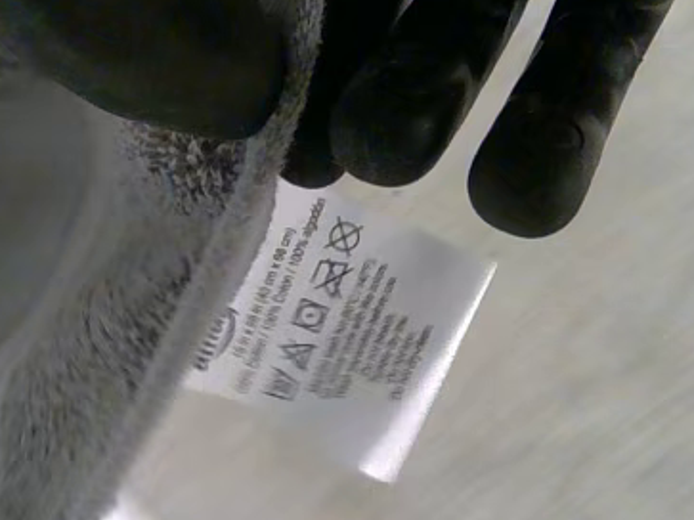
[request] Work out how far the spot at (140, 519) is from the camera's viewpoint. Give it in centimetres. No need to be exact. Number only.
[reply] 65
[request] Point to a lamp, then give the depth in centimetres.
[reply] not in view
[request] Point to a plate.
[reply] can't see any plate
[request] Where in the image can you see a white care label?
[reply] (345, 333)
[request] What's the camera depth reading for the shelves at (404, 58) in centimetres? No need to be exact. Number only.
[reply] shelves not visible
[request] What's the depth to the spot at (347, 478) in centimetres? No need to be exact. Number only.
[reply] 62
